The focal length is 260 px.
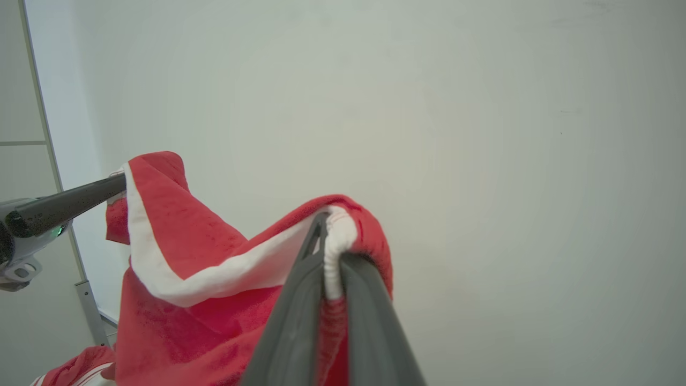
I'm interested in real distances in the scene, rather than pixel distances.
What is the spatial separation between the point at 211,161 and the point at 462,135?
60.1 centimetres

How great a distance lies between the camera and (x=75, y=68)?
805 mm

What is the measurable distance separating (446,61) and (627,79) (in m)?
0.21

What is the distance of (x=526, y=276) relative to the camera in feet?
1.20

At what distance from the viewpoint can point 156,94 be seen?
2.486 feet

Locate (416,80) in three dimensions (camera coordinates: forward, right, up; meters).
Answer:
(0.409, 0.113, 0.206)

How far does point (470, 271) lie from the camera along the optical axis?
40.2 cm

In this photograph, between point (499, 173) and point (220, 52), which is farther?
point (220, 52)

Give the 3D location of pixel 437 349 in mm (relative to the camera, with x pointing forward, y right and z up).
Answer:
(444, 160, -234)

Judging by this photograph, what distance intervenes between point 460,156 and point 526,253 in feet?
0.55

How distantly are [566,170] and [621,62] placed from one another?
0.13 m

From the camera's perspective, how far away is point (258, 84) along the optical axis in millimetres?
573

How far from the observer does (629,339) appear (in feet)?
1.02

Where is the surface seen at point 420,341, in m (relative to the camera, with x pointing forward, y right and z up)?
(0.457, 0.135, -0.227)

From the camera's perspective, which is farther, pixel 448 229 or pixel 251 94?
pixel 251 94

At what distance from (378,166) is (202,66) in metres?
0.53

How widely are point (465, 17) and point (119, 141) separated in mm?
1089

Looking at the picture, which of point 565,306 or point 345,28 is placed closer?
point 565,306

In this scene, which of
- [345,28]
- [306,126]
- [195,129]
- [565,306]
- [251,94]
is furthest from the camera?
[195,129]

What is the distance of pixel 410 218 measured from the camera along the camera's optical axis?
0.44 m

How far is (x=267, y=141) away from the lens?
0.58 metres

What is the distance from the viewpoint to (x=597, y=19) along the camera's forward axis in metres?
0.28

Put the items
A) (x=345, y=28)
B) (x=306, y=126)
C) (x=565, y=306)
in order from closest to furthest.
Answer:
(x=565, y=306), (x=345, y=28), (x=306, y=126)
